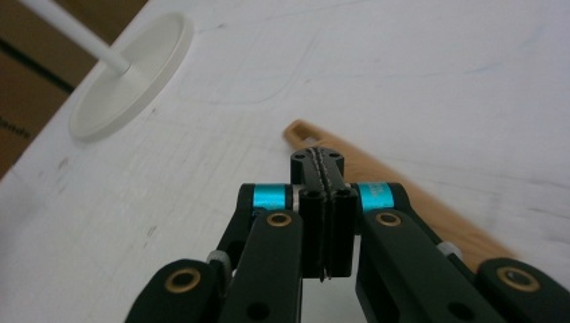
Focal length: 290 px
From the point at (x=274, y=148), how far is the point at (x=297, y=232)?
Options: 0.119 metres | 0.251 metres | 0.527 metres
0.119 metres
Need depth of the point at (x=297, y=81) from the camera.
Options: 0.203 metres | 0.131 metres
0.203 metres
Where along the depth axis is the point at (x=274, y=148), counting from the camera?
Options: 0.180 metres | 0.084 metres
0.180 metres
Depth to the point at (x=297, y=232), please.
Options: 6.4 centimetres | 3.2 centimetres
6.4 centimetres
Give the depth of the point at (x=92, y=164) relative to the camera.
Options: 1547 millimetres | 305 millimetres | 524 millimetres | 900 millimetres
305 millimetres
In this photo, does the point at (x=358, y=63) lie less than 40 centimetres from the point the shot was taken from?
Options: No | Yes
Yes
